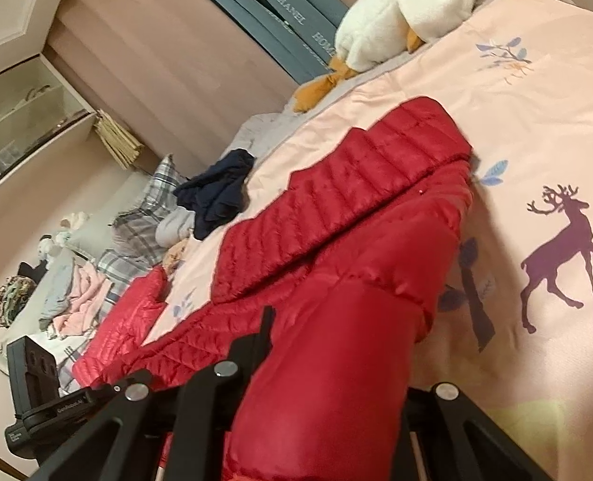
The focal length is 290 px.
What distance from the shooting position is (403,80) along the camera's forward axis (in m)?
0.55

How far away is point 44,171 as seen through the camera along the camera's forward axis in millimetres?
1279

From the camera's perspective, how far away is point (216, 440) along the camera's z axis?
5.4cm

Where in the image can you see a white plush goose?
[403,20]

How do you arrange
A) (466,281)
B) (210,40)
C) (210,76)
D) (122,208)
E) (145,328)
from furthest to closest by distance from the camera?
1. (122,208)
2. (210,76)
3. (210,40)
4. (145,328)
5. (466,281)

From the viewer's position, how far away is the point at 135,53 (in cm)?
124.9

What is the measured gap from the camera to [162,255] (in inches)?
48.10

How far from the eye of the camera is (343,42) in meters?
0.70

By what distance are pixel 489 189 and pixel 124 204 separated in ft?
5.91

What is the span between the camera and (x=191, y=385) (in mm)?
71

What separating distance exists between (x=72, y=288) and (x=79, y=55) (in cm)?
159.7

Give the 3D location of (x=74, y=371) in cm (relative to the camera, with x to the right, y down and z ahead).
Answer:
(-69.8, 41.8, 64.8)

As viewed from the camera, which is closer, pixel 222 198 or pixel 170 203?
pixel 222 198

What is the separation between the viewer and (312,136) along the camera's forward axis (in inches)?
27.96

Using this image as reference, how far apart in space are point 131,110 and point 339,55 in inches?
56.93

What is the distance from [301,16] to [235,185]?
93.0cm

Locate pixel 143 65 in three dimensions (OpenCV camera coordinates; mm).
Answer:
(-891, -1029, 1300)

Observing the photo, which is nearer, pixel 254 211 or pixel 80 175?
pixel 254 211
